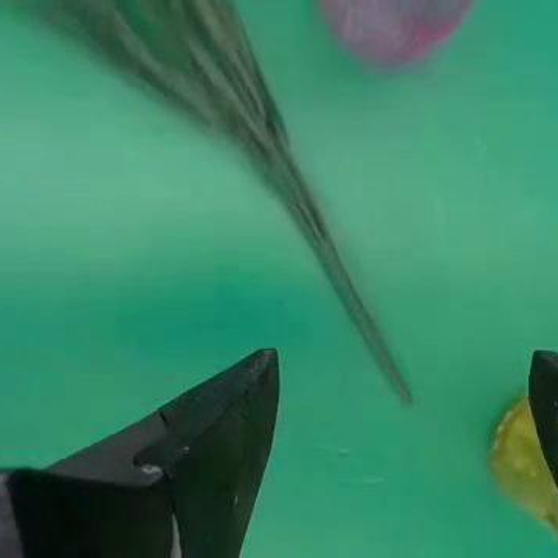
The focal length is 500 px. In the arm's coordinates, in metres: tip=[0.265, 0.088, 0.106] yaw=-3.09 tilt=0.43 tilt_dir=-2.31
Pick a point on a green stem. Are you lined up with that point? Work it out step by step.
Green stem: pixel (306, 217)
Spot straight below the gripper: (281, 313)
Offset right in the image ≈ 0.011 m
Offset up in the image ≈ 0.042 m
Image right, in the arm's axes = (cos(yaw), sin(yaw)) = (cos(-3.09), sin(-3.09)) = (-0.999, -0.052)
Image up, in the arm's axes = (-sin(yaw), cos(yaw)) = (0.052, -0.999)
Move = offset right × image right + offset up × image up = 0.011 × (-0.999, -0.052) + 0.042 × (0.052, -0.999) = (-0.009, -0.043) m
Target = tip + move = (0.265, 0.088) + (-0.009, -0.043) = (0.256, 0.045) m
Length of the move = √((-0.009)² + (-0.043)²) = 0.044 m
Lined up (within 0.02 m)? 0.044 ≥ 0.02, so no
